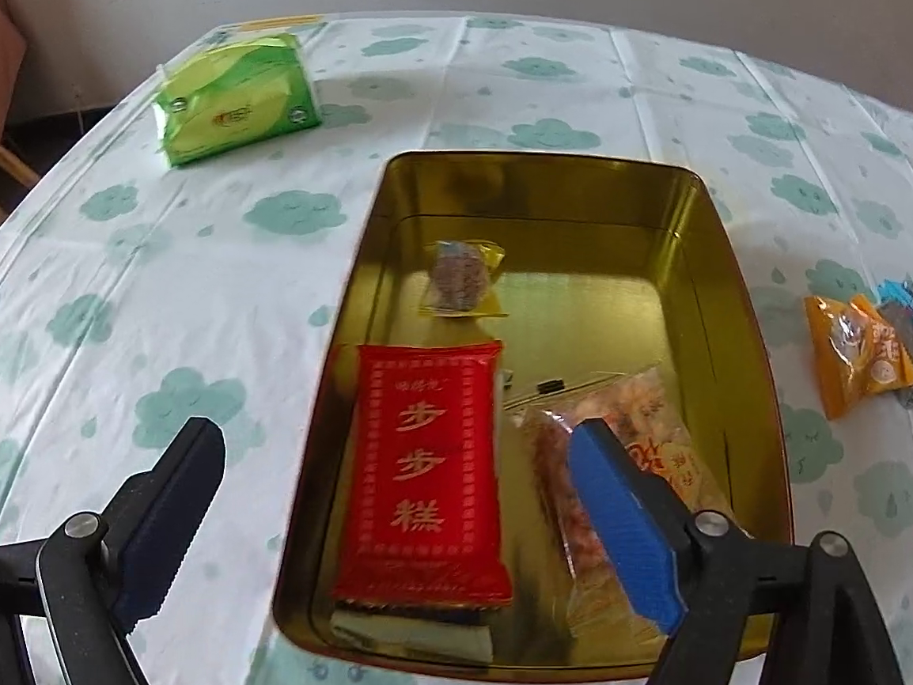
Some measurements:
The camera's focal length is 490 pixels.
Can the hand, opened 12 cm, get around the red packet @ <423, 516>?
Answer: Yes
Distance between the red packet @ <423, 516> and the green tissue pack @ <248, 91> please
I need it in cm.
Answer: 32.7
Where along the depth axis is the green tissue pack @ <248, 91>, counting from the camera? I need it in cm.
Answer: 34.7
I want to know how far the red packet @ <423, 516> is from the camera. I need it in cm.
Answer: 15.7
